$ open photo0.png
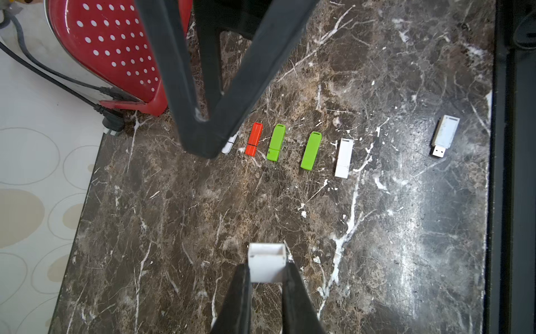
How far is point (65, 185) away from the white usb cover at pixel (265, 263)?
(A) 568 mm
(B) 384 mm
A
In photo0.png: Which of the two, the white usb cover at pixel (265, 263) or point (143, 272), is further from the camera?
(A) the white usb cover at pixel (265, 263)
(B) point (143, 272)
B
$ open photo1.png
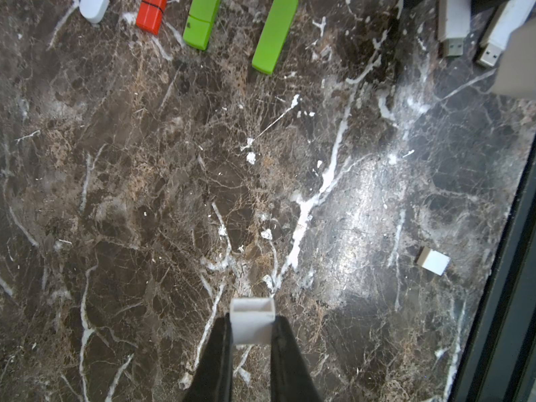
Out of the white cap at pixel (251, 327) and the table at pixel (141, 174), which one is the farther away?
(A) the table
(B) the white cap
A
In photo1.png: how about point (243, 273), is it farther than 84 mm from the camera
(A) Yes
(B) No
A
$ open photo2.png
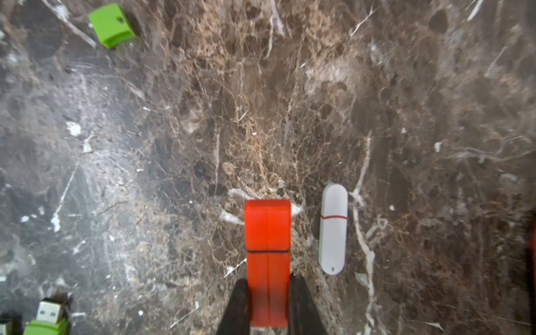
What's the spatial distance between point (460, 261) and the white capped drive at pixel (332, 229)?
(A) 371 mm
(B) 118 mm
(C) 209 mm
B
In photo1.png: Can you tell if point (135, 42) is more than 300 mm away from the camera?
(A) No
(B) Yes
A
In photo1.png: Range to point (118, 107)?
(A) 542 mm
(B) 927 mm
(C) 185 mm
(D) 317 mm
C
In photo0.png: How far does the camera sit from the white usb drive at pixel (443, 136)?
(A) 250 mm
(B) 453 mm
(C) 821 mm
A
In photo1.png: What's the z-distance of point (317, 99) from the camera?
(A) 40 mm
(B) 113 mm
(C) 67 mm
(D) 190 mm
D
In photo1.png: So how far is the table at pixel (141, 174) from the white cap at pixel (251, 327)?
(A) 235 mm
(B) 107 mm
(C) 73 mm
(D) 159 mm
D
